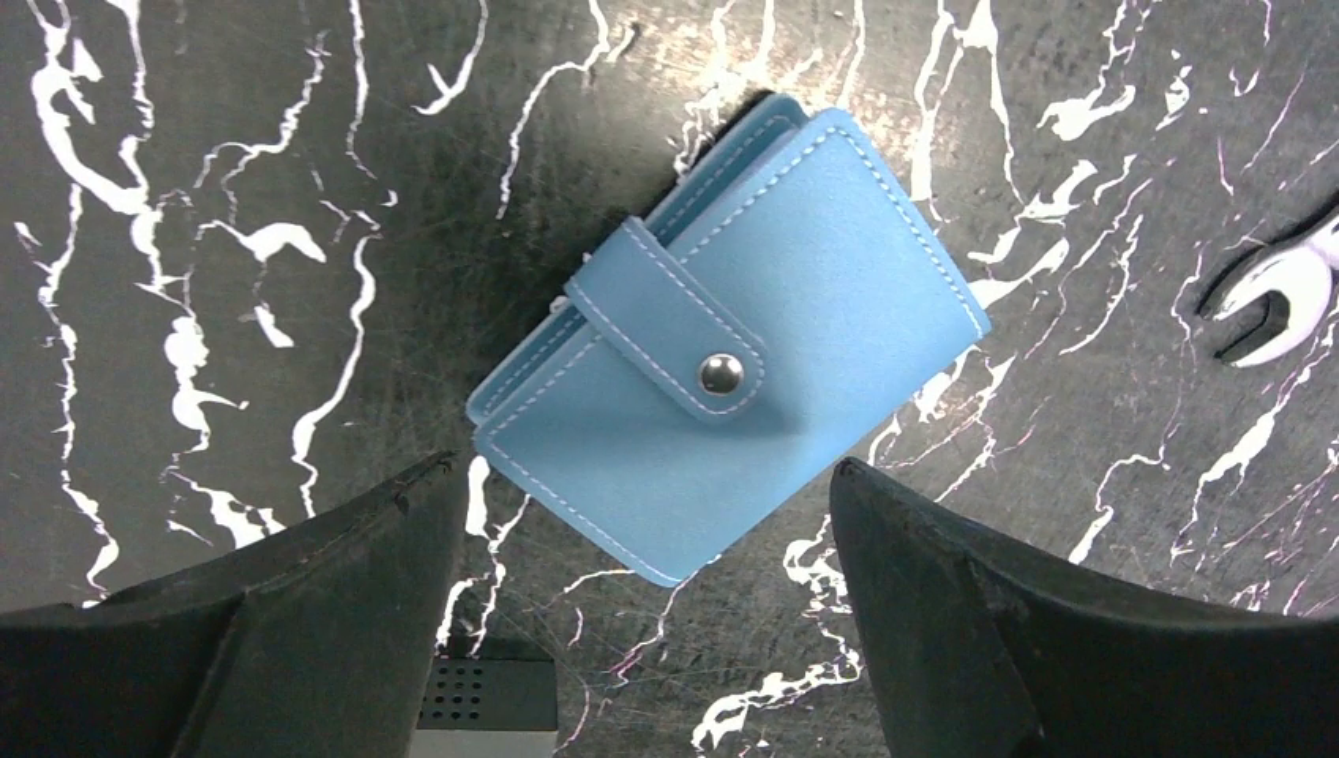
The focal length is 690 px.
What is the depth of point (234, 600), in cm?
6.9
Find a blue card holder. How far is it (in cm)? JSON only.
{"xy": [769, 311], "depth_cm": 14.6}
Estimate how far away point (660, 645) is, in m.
0.217
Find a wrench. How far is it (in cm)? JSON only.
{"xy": [1281, 275], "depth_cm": 18.3}
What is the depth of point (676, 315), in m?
0.140
